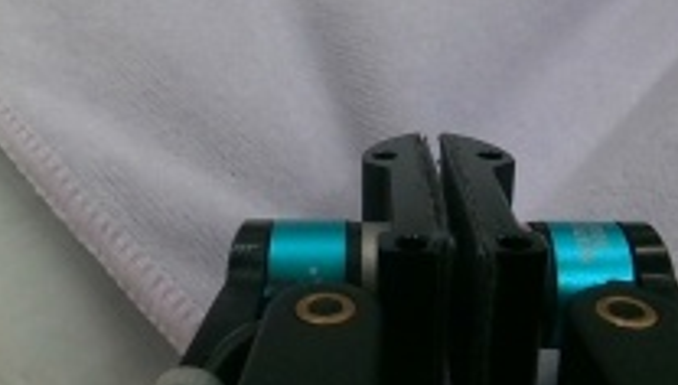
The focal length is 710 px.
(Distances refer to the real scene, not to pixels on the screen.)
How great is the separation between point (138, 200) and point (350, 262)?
0.138 feet

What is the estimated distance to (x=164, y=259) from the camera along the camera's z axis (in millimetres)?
104

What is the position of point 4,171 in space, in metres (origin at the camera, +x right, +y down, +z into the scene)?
(-0.058, -0.004, 0.124)

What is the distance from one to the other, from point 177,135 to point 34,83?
2.6 cm

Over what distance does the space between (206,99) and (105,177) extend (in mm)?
29

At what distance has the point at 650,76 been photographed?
163 millimetres

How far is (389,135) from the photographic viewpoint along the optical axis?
0.144 m

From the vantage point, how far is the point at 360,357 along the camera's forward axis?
65 mm

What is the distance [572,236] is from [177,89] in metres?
0.080

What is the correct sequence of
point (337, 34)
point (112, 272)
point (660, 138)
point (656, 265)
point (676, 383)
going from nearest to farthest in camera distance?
1. point (676, 383)
2. point (656, 265)
3. point (112, 272)
4. point (660, 138)
5. point (337, 34)

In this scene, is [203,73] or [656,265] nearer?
[656,265]

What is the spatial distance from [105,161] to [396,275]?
0.188 feet

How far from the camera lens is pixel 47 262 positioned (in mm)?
123

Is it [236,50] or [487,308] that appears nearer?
[487,308]

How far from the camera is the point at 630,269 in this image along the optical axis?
81 mm

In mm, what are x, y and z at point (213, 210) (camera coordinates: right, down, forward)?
(-20, 3, 114)

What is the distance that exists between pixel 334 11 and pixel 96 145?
0.067m

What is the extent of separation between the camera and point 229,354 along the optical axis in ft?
0.239

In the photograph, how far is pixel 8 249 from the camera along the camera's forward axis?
0.412 ft

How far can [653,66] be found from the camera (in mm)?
165

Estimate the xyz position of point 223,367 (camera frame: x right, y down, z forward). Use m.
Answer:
(-0.011, 0.017, 0.072)

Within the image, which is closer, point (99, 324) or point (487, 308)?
point (487, 308)

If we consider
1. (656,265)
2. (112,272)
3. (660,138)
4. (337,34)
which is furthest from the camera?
(337,34)
